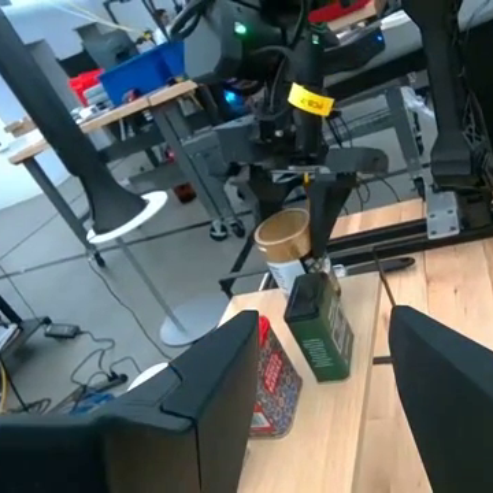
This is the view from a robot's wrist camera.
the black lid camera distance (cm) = 38.6
